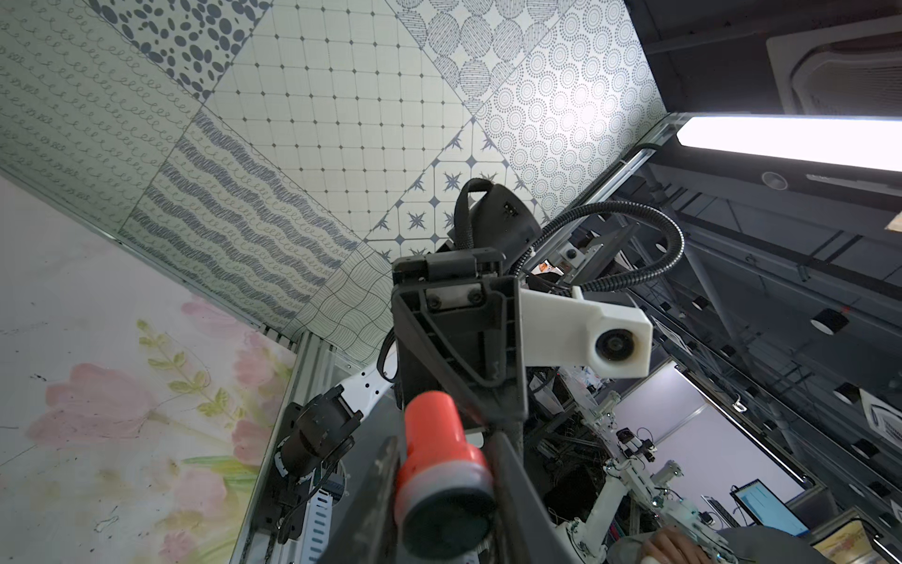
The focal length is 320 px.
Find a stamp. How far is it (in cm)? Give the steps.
Location: (439, 458)
Edge pixels: (397, 473), (492, 477)
Span in pixels = sqrt((492 - 397)^2 + (477 - 473)^2) = 95 px
Physical span ≈ 2.4 cm
Distance = focal length * physical span / span in pixels = 320 * 2.4 / 95 = 8.1 cm
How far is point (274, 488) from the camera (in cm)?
46.3
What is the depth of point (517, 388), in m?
0.119
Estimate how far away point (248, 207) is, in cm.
63.9
